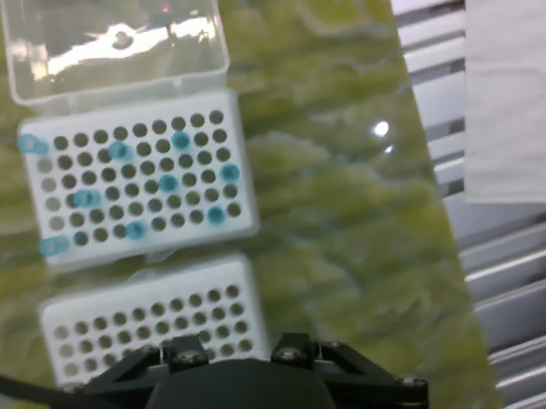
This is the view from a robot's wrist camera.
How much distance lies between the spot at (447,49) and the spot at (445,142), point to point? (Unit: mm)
A straight line from the spot at (447,49) to the spot at (445,142) would be 62mm long.
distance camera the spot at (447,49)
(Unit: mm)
Looking through the camera, the spot at (447,49) is about 350mm away.
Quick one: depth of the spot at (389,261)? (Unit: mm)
Measured from the camera, the spot at (389,261) is 350mm away.
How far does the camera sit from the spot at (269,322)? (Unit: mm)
The camera's distance to the spot at (269,322) comes out to 342mm.
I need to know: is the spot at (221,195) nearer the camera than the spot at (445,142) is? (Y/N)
Y
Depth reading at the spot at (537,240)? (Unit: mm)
The camera sees the spot at (537,240) at a depth of 364mm.
